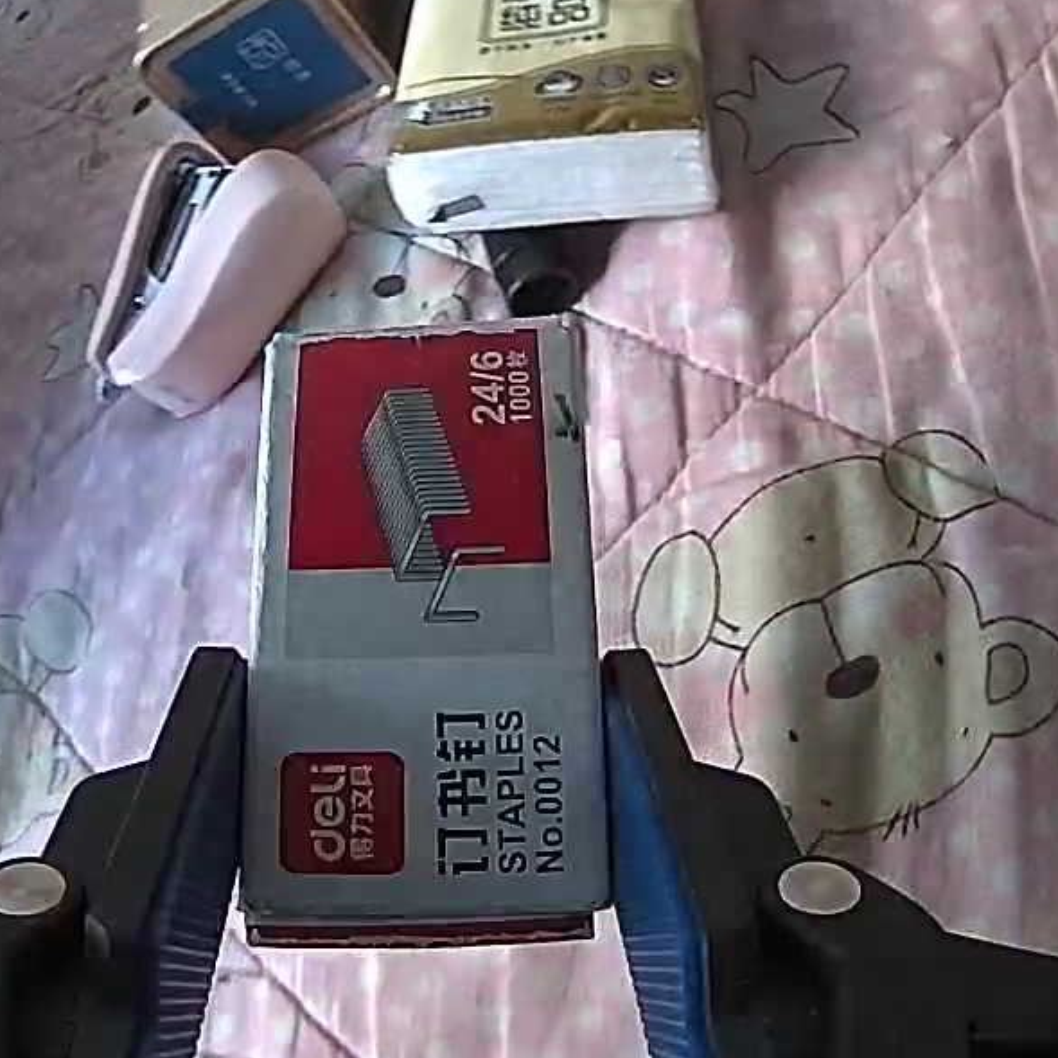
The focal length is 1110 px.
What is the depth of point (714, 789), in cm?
9.3
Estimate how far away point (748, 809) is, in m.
0.091
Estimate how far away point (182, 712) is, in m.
0.106
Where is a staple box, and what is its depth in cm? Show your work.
Position in the image: (419, 593)
Edges: (252, 642), (594, 629)
Size in the image = √((594 - 252)² + (642 - 629)²) = 342 px
Real size ≈ 3.7 cm
Depth = focal length · real size / size in the image = 1110 · 3.7 / 342 = 12.0 cm
